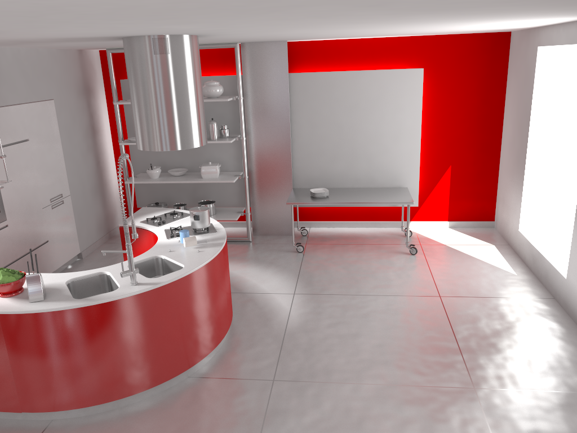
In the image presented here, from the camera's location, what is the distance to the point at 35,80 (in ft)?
18.3

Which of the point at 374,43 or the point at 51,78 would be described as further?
the point at 374,43

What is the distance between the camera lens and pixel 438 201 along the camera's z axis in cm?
704

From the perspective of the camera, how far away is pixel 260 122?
6632 millimetres

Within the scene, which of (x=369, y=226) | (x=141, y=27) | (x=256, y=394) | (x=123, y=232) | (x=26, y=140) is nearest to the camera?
(x=141, y=27)

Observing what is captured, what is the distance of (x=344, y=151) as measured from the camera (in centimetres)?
669

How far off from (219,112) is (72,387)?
13.8 ft

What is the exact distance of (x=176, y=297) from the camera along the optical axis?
145 inches

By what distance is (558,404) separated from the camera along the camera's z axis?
11.4 ft

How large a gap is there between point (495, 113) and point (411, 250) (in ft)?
7.19

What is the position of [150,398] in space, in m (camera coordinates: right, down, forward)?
(-1.03, 1.36, 3.72)

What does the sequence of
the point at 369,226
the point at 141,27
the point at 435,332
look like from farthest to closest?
1. the point at 369,226
2. the point at 435,332
3. the point at 141,27

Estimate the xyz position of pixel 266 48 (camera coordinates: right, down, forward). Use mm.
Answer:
(-282, -2127, 6342)

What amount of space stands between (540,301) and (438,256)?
55.4 inches

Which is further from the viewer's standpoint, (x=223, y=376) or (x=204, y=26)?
(x=223, y=376)

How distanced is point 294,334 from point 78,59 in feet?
15.0

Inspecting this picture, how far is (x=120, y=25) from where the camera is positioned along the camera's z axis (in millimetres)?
2962

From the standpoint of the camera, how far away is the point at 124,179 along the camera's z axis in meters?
6.81

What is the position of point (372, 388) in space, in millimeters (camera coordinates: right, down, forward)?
(630, 1284, 3740)

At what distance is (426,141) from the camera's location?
22.4 ft

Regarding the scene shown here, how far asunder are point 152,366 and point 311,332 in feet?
4.88

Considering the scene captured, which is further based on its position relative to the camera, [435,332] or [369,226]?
[369,226]

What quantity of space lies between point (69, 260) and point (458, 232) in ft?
17.0
